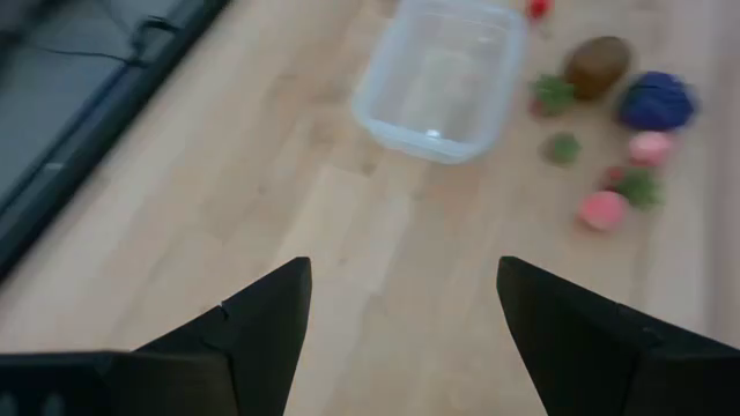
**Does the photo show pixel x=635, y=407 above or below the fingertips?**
Below.

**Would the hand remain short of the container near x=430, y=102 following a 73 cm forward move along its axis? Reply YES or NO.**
NO.

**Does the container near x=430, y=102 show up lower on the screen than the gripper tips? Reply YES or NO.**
NO.

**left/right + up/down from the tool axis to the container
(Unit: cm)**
4.7 cm to the right; 3.0 cm up.

